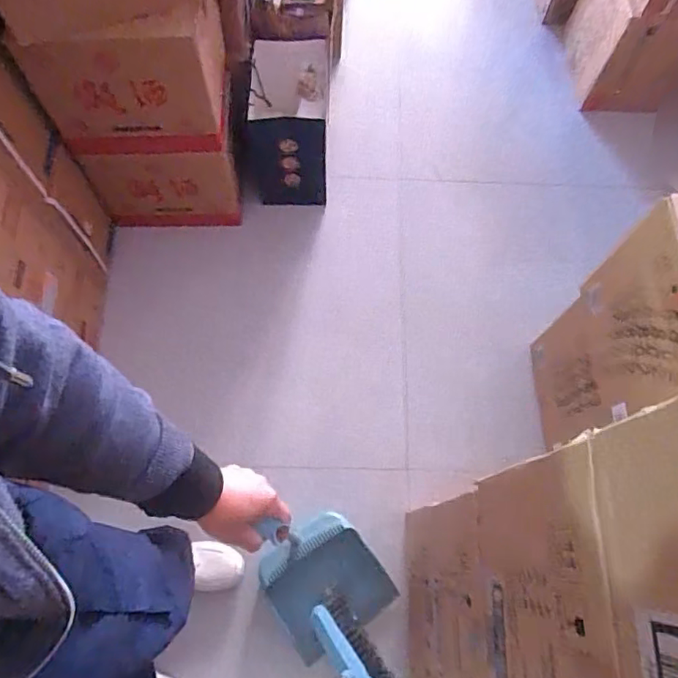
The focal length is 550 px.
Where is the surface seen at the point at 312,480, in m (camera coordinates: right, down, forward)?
(-0.059, 0.312, 1.207)

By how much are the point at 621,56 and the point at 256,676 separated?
181.0cm

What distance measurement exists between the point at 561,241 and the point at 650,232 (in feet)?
2.189

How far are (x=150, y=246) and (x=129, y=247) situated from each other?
2.35 inches

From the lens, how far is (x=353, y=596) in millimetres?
1094

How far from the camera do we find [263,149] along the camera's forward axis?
51.43 inches

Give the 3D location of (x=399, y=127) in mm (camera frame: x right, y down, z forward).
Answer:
(187, -655, 1693)

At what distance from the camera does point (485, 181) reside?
1598 mm

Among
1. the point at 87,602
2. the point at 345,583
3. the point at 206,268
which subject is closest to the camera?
the point at 87,602

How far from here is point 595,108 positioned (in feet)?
5.490

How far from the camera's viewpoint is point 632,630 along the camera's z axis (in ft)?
1.065

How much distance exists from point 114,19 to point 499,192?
3.545 feet

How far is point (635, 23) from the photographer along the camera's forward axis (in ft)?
4.724

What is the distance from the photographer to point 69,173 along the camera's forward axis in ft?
3.975

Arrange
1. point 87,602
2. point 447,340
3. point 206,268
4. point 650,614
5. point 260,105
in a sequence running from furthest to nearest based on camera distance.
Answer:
point 206,268, point 447,340, point 260,105, point 87,602, point 650,614

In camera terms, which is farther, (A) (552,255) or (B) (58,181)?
(A) (552,255)

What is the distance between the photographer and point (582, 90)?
1707mm

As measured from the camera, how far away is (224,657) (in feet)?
3.549

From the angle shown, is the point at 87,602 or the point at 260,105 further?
the point at 260,105

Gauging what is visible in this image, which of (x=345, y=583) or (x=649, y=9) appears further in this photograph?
(x=649, y=9)

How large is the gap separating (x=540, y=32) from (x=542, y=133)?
1.273ft

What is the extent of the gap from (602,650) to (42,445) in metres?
0.389

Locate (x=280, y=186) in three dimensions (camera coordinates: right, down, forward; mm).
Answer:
(-150, -393, 1409)
